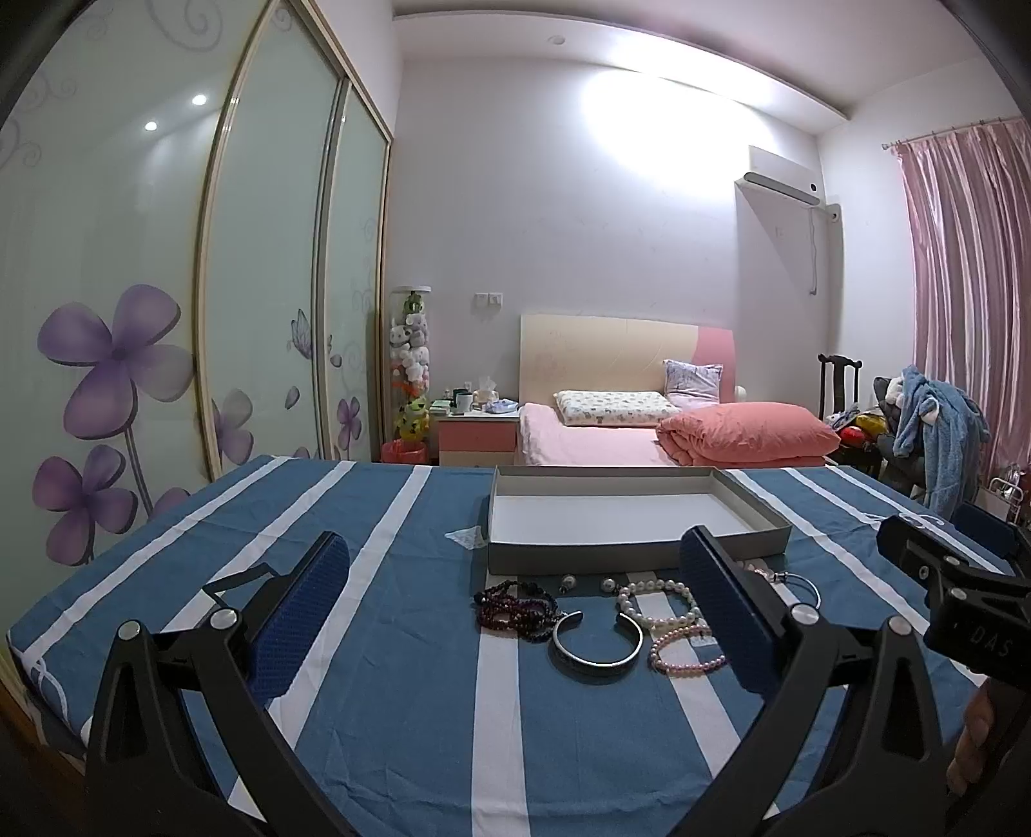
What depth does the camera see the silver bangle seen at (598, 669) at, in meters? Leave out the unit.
0.224
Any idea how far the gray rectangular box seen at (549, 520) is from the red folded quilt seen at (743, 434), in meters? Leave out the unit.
1.143
